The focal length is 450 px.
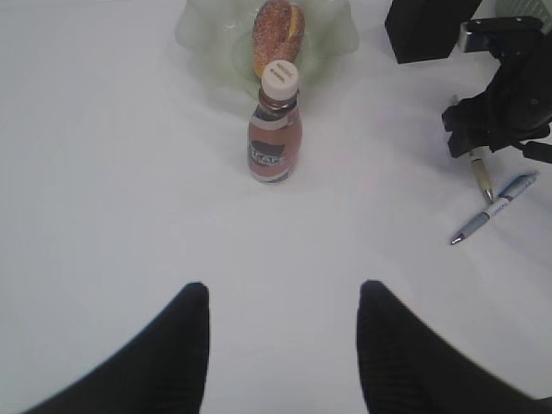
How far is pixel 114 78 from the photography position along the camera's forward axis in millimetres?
570

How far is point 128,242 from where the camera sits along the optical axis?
494 millimetres

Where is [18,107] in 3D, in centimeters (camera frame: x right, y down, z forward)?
(-30.9, -12.0, 54.8)

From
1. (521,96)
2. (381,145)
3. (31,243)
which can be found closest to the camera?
(521,96)

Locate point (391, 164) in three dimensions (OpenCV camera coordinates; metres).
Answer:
(0.139, -0.051, 0.546)

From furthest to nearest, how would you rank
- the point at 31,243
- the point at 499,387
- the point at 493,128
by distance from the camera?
the point at 31,243
the point at 493,128
the point at 499,387

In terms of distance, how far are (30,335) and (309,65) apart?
1.458ft

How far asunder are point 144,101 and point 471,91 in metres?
0.418

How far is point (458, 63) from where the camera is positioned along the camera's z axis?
1.995 feet

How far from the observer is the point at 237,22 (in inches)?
23.79

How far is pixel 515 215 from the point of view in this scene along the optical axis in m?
0.529

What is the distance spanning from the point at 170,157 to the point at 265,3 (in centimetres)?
22.4

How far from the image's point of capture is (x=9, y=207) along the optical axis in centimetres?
50.1

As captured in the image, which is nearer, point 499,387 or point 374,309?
point 499,387

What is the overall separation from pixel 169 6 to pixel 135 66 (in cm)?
10.8

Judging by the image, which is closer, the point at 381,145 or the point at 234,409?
the point at 234,409

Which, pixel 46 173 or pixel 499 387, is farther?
pixel 46 173

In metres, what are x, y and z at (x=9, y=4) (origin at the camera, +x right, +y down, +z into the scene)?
(-0.356, -0.272, 0.605)

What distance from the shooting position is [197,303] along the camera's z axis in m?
0.104

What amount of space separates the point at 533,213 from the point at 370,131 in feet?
0.685

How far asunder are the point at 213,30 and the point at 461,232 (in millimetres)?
392

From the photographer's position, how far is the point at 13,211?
0.500 metres

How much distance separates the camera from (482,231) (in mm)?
519
